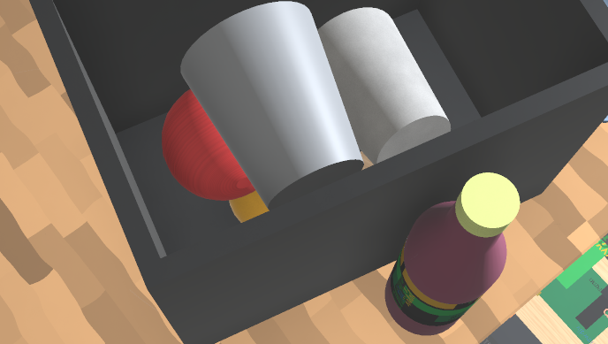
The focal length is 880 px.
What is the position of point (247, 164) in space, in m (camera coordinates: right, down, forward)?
(-0.032, -0.004, 0.500)

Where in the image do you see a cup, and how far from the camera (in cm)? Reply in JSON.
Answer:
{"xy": [380, 84], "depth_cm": 60.1}

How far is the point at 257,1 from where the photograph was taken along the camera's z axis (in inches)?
24.52

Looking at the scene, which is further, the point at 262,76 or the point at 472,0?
the point at 472,0

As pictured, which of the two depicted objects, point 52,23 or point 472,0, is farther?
point 472,0

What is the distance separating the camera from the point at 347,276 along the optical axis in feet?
2.14

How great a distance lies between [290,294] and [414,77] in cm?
17.4

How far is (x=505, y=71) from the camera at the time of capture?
2.105 feet

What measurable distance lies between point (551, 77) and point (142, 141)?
320 millimetres

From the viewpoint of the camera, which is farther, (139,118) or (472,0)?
(139,118)

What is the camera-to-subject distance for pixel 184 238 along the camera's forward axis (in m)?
0.68

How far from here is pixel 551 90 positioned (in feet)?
1.60

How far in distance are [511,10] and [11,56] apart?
41.1 cm

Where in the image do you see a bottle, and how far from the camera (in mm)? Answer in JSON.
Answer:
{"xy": [452, 256], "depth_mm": 504}

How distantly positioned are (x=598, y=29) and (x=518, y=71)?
120mm

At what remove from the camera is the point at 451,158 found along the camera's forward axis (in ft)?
1.58

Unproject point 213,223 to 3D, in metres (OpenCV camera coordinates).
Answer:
(-0.071, 0.040, 0.685)

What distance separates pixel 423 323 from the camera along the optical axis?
0.62 meters

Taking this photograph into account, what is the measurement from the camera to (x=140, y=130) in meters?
0.71
